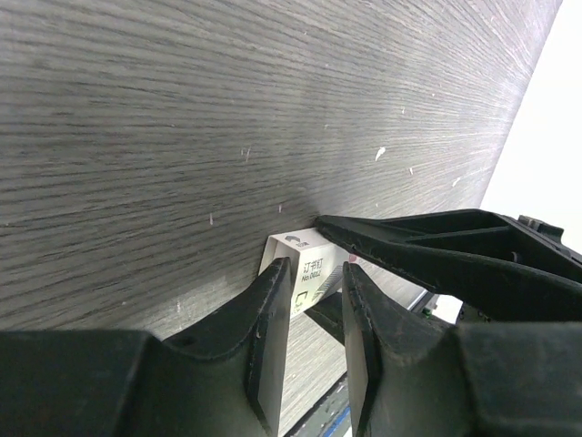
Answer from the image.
If the hand keeps moving straight where it points, how far until the fingertips are level with the box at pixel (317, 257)?

0.8 centimeters

